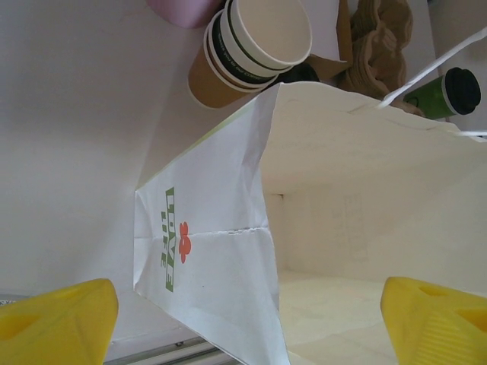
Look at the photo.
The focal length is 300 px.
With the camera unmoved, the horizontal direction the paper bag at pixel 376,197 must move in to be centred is left.
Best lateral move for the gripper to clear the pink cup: right.
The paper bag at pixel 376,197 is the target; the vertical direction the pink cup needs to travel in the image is down.
